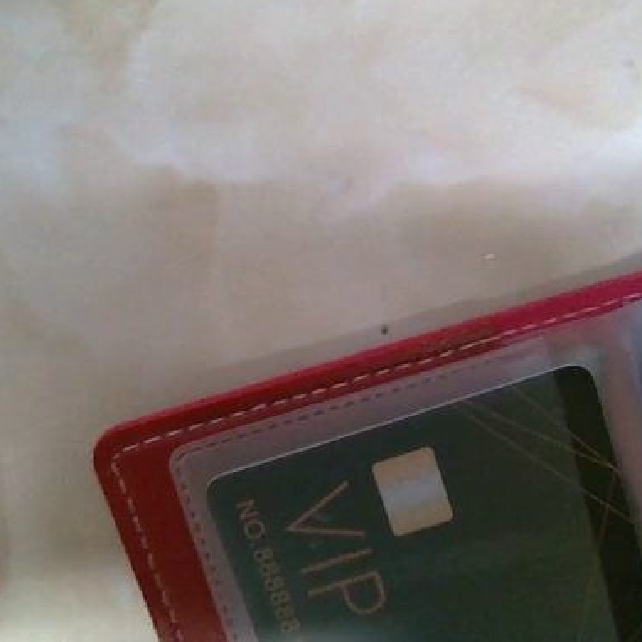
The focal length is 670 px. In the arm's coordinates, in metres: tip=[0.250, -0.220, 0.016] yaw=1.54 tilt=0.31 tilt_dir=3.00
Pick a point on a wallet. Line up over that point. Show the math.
Wallet: pixel (418, 523)
Where the gripper would land: (321, 555)
Offset right in the image: about 0.013 m
Offset up in the image: about 0.006 m
Image right, in the arm's axes = (cos(yaw), sin(yaw)) = (cos(1.54), sin(1.54)) = (0.031, 1.000)
Image up, in the arm's axes = (-sin(yaw), cos(yaw)) = (-1.000, 0.031)
Move = offset right * image right + offset up * image up = 0.013 * (0.031, 1.000) + 0.006 * (-1.000, 0.031) = (-0.006, 0.013) m
Goal = tip + move = (0.250, -0.220) + (-0.006, 0.013) = (0.244, -0.207) m
Distance to move = sqrt((-0.006)^2 + 0.013^2) = 0.014 m
Lined up already (within 0.02 m)? 0.014 < 0.02, so yes
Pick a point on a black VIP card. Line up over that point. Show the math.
Black VIP card: pixel (437, 560)
Where the gripper would land: (321, 555)
Offset right in the image: about 0.016 m
Offset up in the image: about 0.000 m
Image right, in the arm's axes = (cos(yaw), sin(yaw)) = (cos(1.54), sin(1.54)) = (0.031, 1.000)
Image up, in the arm's axes = (-sin(yaw), cos(yaw)) = (-1.000, 0.031)
Move = offset right * image right + offset up * image up = 0.016 * (0.031, 1.000) + 0.000 * (-1.000, 0.031) = (0.000, 0.016) m
Goal = tip + move = (0.250, -0.220) + (0.000, 0.016) = (0.250, -0.204) m
Distance to move = sqrt(0.000^2 + 0.016^2) = 0.016 m
Lined up already (within 0.02 m)? 0.016 < 0.02, so yes
